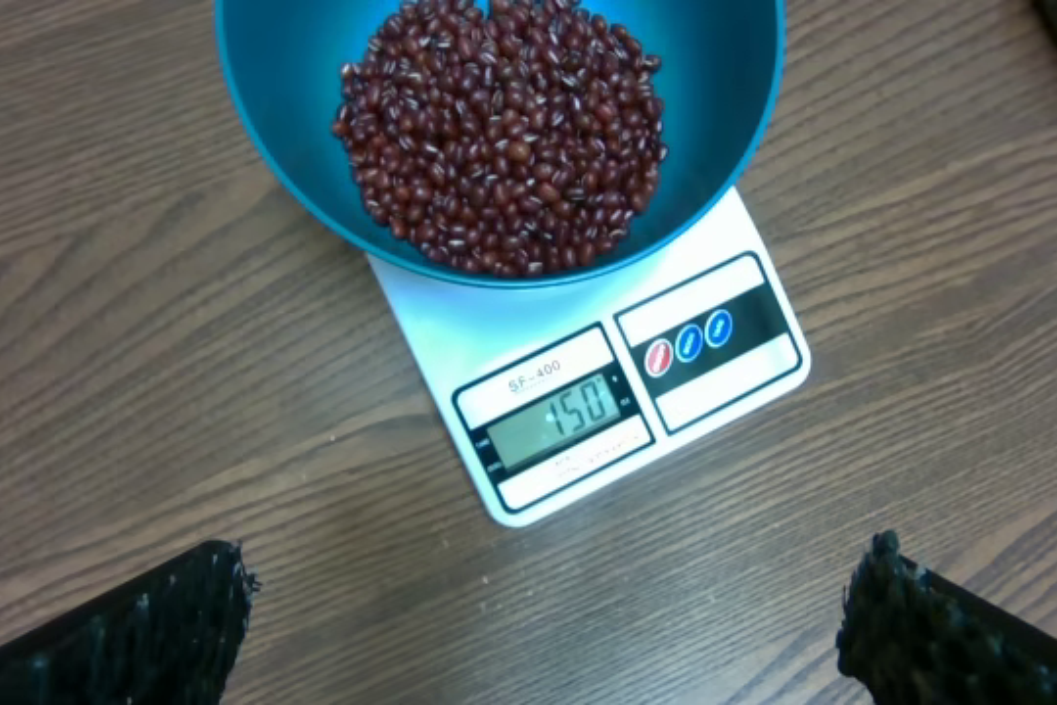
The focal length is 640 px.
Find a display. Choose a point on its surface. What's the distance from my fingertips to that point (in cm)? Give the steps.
Where the fingertips would meet: pixel (551, 580), depth ≈ 9.5 cm
Display: pixel (566, 414), depth ≈ 26.1 cm
Ahead = object depth − fingertip depth = 26.1 − 9.5 = 16.6 cm
Right of the fingertips ≈ 0.4 cm
Down from the fingertips ≈ -1.0 cm
Distance = √(ahead² + right² + down²) = √(16.6² + 0.4² + (-1.0)²) = 16.6 cm
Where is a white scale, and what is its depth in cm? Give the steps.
Position in the image: (592, 371)
Opposite edges: (435, 398), (762, 246)
Apparent size = √((762 − 435)² + (398 − 246)²) = 361 px
Real size ≈ 15.1 cm
Distance from the camera = focal length × real size ÷ apparent size = 640 × 15.1 ÷ 361 = 26.8 cm
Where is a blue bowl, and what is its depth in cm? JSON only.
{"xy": [288, 40], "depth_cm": 21.1}
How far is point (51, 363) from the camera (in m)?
0.262
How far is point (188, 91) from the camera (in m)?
0.279
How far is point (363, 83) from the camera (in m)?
0.236
